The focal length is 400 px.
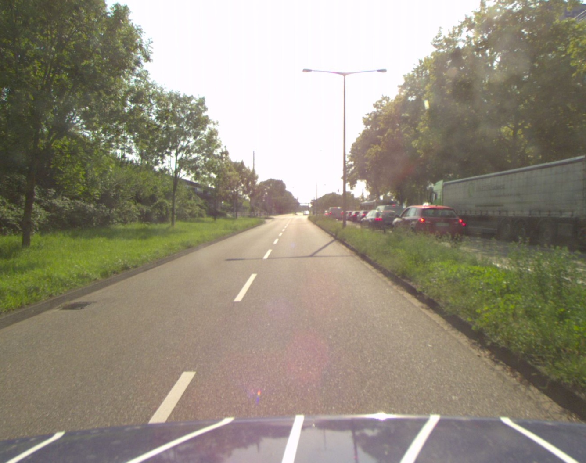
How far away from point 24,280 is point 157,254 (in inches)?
195

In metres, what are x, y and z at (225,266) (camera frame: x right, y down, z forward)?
(-2.02, 1.04, 12.23)

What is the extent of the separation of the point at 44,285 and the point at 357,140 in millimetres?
55882

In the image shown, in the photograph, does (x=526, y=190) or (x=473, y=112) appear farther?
(x=473, y=112)

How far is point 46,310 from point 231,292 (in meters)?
3.23

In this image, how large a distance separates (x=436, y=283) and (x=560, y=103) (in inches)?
730

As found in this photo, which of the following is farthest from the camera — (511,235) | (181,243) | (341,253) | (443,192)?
(443,192)

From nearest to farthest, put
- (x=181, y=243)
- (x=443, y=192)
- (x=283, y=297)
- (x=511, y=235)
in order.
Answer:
(x=283, y=297)
(x=181, y=243)
(x=511, y=235)
(x=443, y=192)

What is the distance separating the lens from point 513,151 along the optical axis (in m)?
26.8

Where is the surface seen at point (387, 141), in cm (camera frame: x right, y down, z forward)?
(1016, -972, 4226)

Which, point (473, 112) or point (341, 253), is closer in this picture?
point (341, 253)

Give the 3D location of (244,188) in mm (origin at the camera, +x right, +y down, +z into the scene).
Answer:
(-6665, -5968, 55044)

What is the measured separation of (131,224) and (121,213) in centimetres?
86

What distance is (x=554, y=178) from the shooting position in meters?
15.6

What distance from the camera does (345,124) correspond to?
2466 centimetres

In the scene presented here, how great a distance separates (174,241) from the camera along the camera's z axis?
16.8 m

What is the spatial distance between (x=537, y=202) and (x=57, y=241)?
64.0 ft

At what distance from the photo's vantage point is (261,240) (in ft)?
71.6

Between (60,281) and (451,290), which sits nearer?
(451,290)

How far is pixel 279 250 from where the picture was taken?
638 inches

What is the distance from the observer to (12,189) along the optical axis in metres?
17.2

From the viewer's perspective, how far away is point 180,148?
2861 centimetres

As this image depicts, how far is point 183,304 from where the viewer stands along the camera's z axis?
737 cm
